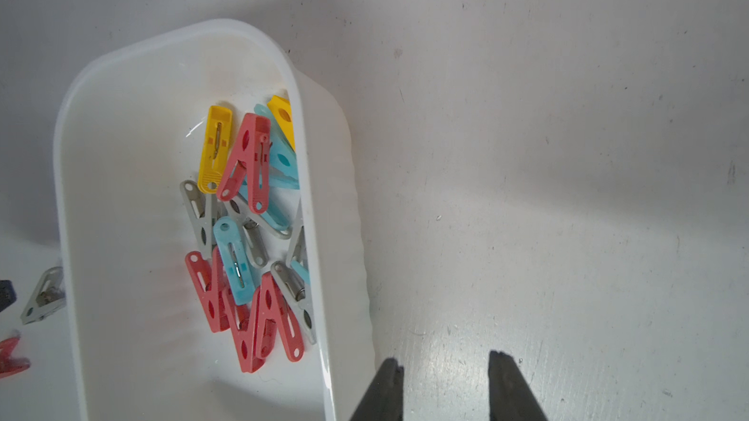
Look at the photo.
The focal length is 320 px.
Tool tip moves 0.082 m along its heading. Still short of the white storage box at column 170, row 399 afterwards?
no
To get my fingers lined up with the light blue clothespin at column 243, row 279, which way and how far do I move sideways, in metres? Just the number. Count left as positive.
+0.113
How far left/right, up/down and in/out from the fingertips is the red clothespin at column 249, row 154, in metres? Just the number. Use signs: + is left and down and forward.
[+0.104, -0.013, +0.118]
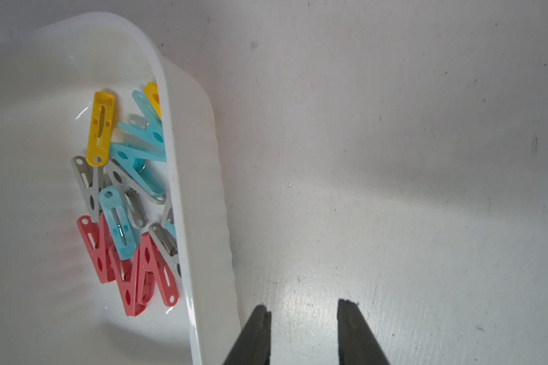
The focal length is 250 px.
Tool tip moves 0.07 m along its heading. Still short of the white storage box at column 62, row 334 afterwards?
no
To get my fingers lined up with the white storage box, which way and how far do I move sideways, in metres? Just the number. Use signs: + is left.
+0.168
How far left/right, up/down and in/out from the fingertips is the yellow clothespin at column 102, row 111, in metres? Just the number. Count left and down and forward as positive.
[+0.140, -0.033, +0.129]
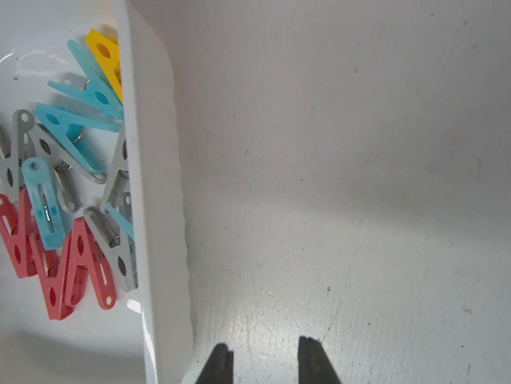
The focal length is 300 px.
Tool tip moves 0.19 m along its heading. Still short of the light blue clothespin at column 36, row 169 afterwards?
no
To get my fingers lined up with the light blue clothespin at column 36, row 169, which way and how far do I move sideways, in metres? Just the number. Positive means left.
+0.124
